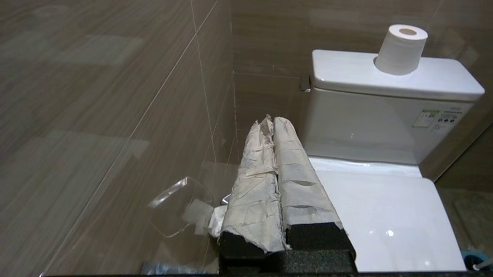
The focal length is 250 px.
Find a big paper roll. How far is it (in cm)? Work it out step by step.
Location: (403, 45)
Edge pixels: (382, 43), (420, 56)
Apparent size = √((420 − 382)² + (56 − 43)²) = 40 px
Actual size ≈ 10.3 cm
Depth = focal length × actual size ÷ apparent size = 250 × 10.3 ÷ 40 = 64.4 cm
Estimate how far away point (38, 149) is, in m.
0.187
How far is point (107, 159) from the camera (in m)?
0.268
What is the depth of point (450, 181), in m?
1.123
